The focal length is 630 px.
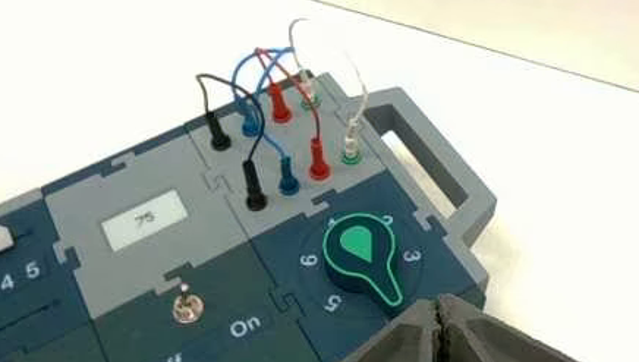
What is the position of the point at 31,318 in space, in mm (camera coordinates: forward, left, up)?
(372, 162, -79)

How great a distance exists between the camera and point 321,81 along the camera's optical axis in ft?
1.502

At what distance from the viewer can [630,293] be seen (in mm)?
417

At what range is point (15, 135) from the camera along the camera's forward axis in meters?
0.574

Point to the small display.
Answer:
(144, 217)

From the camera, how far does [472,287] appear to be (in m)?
0.352

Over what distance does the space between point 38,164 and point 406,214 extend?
332 mm

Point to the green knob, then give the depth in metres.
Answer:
[364,258], 0.347 metres

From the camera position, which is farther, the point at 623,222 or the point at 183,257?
the point at 623,222

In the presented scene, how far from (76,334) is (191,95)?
0.267 m

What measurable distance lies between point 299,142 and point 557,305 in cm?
21.3

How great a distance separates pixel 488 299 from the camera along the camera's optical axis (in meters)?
0.429

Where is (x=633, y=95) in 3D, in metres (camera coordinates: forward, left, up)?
(0.522, -0.276, 0.075)

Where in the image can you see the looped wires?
(295, 79)

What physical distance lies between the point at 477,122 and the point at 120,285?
12.16 inches

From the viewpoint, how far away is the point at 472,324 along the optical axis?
0.114 metres

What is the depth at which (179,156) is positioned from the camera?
1.410 feet

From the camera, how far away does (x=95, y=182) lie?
42.5 centimetres

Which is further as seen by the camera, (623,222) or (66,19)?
(66,19)

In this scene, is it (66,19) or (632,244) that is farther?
(66,19)
